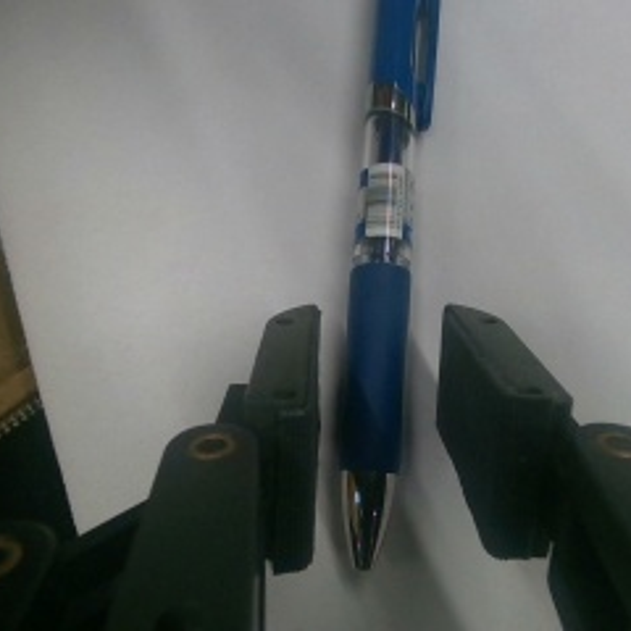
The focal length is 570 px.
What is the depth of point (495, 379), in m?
0.072
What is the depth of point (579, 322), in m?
0.116
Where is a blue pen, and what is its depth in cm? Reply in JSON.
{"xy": [400, 90], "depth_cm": 12.6}
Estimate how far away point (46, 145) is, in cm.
13.0
